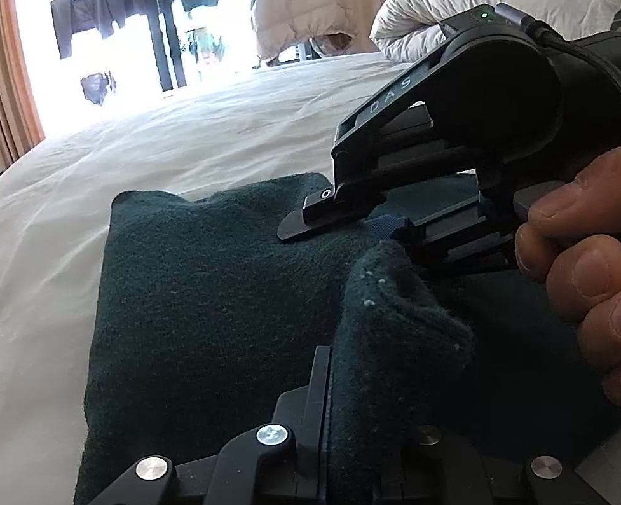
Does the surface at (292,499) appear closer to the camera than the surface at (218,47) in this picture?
yes
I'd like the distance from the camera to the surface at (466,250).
142 millimetres
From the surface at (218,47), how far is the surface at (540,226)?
2998 millimetres
